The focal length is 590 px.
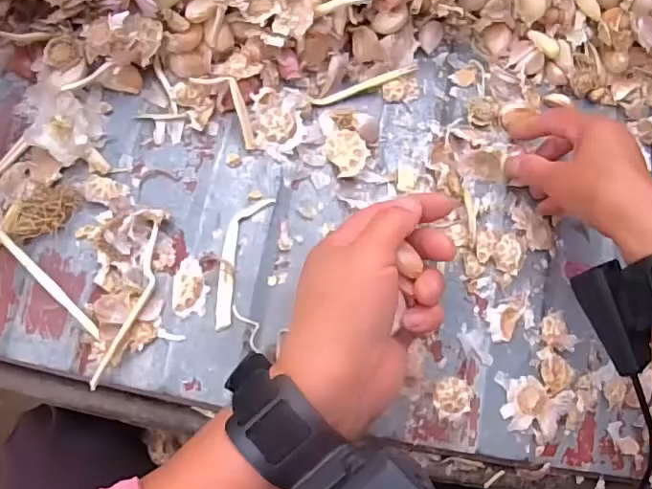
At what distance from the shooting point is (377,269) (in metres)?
0.26

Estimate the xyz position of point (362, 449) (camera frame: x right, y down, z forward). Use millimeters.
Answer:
(22, 123, 340)

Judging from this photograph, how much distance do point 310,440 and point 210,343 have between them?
0.10 metres

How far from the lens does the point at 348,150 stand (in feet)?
1.18

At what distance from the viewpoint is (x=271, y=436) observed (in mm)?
230

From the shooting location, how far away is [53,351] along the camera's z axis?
29.8cm

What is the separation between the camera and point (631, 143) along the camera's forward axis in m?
0.32

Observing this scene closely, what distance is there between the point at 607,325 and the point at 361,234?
0.17 metres

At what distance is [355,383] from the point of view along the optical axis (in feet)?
0.80

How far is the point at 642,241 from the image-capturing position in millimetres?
281

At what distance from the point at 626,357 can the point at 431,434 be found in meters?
0.13

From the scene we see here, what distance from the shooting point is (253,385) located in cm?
24.5

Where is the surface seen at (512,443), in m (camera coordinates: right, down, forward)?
(0.117, 0.123, 0.341)

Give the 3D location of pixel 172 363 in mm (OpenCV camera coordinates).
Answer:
(-84, 63, 308)

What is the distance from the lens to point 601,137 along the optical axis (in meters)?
0.32
